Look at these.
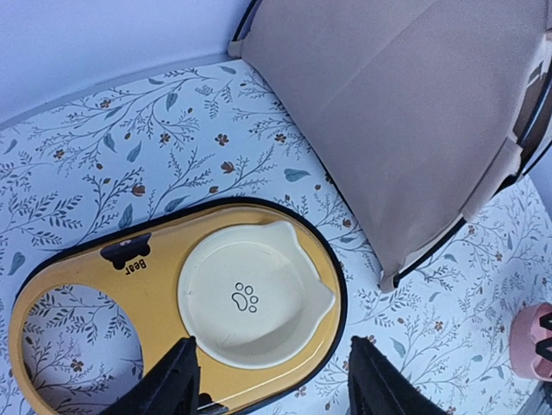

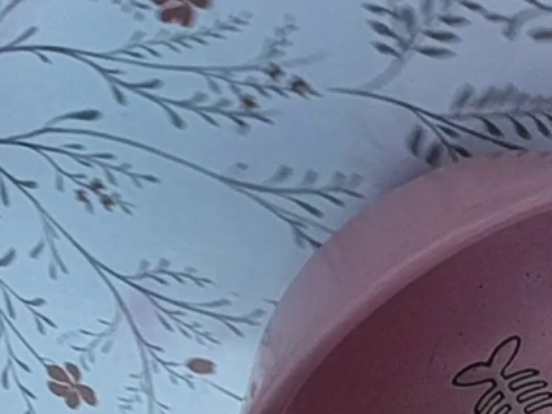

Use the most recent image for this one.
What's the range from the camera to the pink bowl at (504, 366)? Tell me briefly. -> Around 11 cm.
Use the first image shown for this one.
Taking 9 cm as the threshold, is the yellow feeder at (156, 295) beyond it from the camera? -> yes
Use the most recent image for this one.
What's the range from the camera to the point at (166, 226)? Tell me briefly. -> Estimated at 14 cm.
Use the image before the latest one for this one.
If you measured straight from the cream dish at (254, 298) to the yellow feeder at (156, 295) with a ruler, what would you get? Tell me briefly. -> Somewhere around 9 cm.
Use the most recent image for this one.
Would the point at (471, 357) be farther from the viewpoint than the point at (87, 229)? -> no
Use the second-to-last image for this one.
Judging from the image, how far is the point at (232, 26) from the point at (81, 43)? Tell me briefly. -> 22 cm
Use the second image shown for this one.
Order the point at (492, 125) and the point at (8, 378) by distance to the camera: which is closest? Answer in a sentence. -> The point at (492, 125) is nearer the lens.
